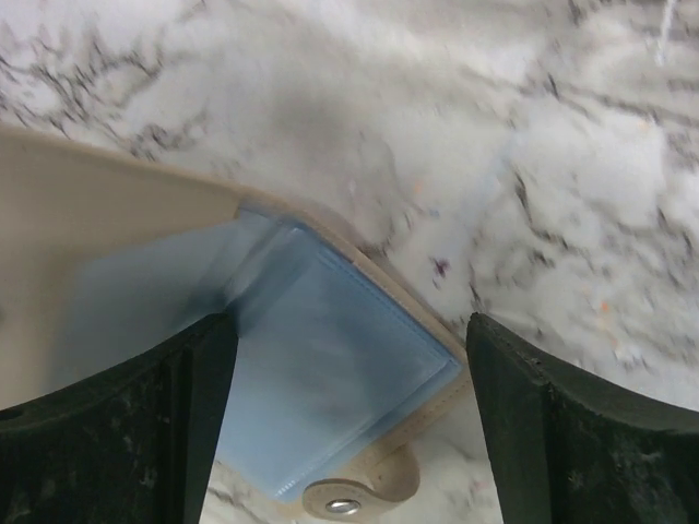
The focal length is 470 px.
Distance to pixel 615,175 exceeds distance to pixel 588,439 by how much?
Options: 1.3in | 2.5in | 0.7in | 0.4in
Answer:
2.5in
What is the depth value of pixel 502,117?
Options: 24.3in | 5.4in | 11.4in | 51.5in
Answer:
5.4in
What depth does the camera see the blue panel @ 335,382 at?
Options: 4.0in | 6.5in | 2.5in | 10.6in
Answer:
6.5in
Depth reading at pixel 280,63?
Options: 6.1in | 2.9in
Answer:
6.1in
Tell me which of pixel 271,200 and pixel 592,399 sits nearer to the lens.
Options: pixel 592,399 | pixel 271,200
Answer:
pixel 592,399
